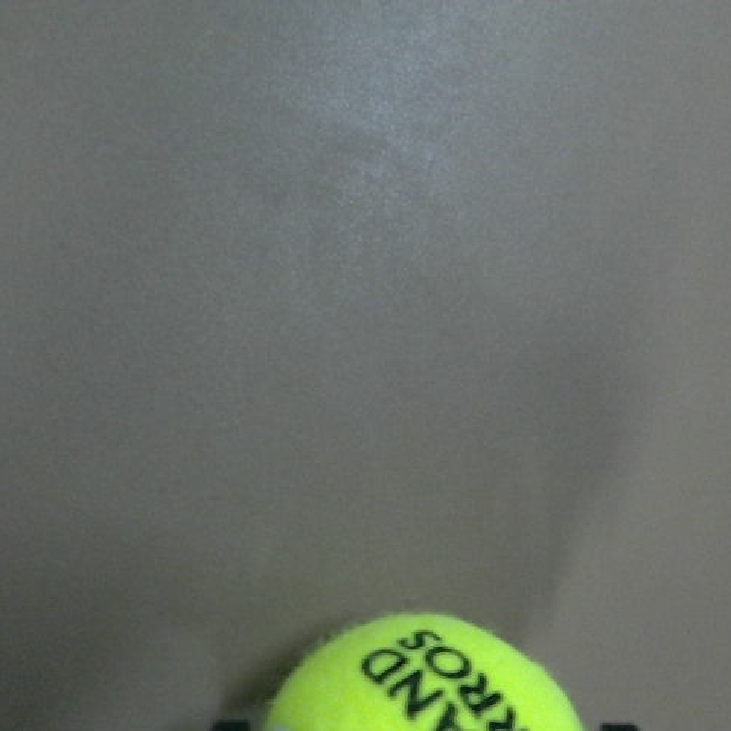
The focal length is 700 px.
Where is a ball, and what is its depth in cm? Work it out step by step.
Location: (401, 670)
Edges: (293, 672), (547, 672)
Size in pixels = 547 - 293 = 254 px
Real size ≈ 5.1 cm
Depth = focal length · real size / size in pixels = 700 · 5.1 / 254 = 14.1 cm
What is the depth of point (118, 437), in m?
0.158
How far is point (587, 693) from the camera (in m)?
0.188
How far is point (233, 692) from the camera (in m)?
0.163
